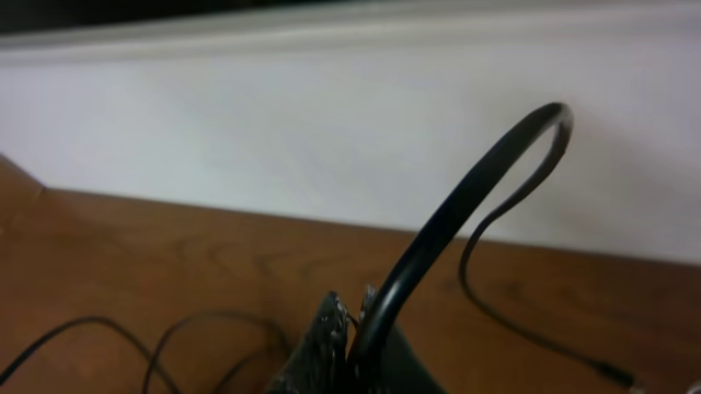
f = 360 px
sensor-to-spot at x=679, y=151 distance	37.3 cm
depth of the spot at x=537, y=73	34.6 cm
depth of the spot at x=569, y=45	31.8 cm
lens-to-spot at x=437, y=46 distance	35.3 cm
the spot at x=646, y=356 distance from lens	44.8 cm
